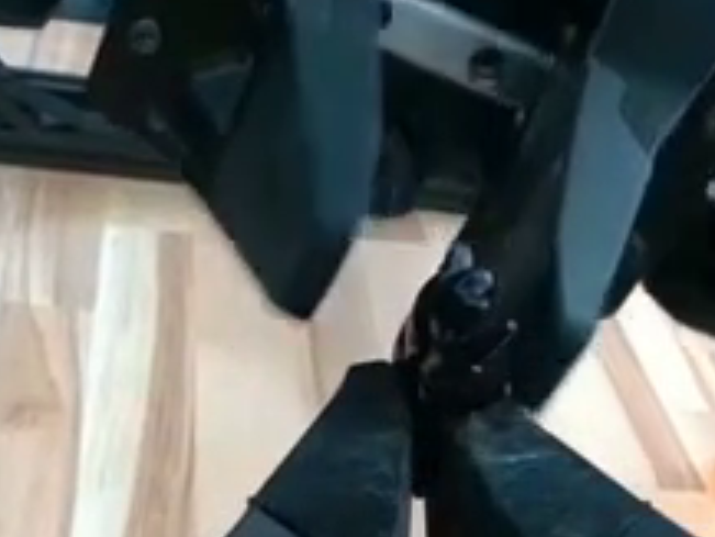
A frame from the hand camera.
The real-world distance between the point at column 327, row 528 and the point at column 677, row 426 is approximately 0.45 m.
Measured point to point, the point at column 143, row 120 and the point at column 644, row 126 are 0.07 m apart.
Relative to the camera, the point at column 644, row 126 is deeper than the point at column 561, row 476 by 0.05 m.
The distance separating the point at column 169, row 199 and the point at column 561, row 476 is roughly 0.50 m.
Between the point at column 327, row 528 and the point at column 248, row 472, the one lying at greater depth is the point at column 248, row 472.
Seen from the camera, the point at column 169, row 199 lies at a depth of 0.56 m.
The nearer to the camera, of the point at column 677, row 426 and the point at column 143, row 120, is the point at column 143, row 120.
